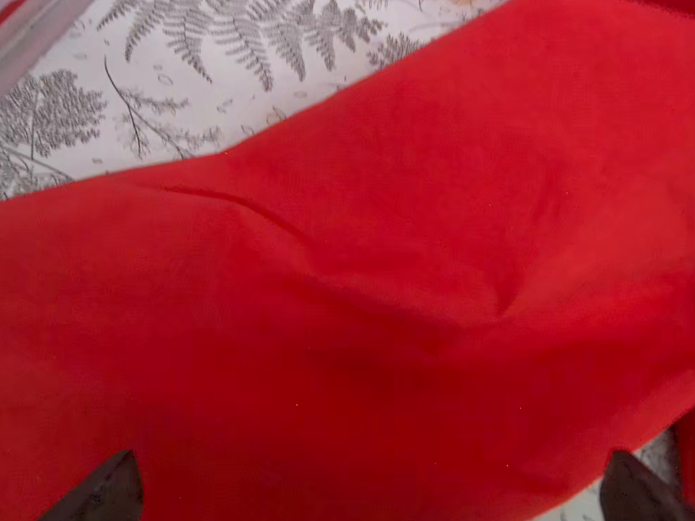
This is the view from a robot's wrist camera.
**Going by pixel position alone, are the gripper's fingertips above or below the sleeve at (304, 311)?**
Below

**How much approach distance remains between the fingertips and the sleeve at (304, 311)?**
67 millimeters

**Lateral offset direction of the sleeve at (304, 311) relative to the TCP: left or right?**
Left

